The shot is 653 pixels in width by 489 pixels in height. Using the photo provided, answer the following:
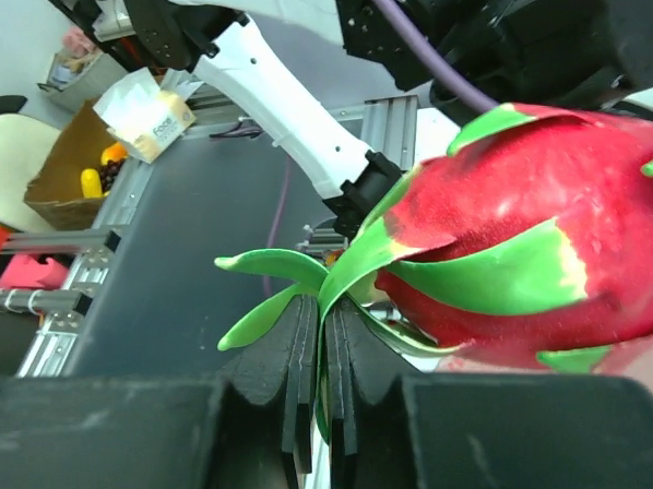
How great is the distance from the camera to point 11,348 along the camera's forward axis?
0.703 meters

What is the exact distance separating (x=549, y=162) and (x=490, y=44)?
0.132 metres

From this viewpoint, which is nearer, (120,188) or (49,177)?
(120,188)

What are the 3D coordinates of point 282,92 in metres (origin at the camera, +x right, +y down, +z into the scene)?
(-0.044, -0.152, 0.428)

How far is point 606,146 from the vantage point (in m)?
0.126

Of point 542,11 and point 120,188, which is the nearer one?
point 542,11

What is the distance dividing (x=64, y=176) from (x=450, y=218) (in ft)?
4.191

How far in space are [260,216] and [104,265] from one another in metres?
0.296

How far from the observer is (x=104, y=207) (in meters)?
0.828

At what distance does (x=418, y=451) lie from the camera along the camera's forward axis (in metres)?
0.030

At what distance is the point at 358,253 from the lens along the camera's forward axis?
0.128 meters

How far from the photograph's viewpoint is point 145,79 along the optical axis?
2.752ft

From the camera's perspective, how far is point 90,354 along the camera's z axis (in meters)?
0.645

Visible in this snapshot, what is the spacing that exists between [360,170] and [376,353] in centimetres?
39.4

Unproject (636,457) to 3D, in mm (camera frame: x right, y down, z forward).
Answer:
(21, 14, 29)

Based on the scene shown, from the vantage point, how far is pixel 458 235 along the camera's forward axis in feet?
0.405

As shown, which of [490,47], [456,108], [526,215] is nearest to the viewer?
[526,215]

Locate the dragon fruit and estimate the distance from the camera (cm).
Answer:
[544, 246], 11.6 cm
